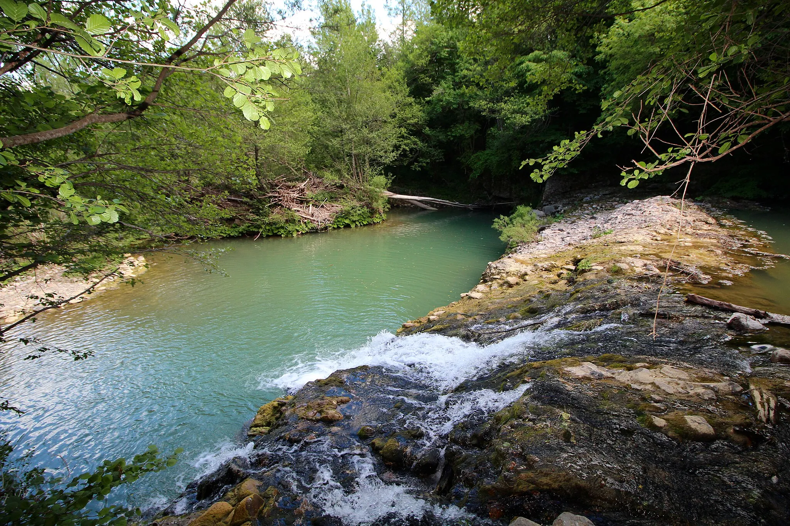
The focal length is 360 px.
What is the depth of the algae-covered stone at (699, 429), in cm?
281.2
